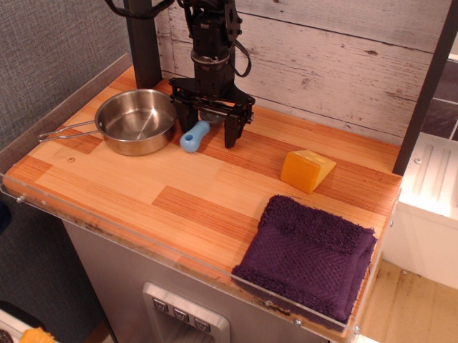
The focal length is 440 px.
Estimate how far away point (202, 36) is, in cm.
42.4
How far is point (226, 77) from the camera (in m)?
0.472
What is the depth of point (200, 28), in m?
0.419
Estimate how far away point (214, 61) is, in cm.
43.6
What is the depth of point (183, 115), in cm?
50.1
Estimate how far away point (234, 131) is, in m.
0.484
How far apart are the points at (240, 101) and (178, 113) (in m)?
0.081
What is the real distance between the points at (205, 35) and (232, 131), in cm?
11.1
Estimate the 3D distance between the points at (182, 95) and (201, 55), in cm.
6.8
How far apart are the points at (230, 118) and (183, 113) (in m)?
0.060
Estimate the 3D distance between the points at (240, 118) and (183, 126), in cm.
7.6
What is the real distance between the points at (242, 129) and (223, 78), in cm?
7.1
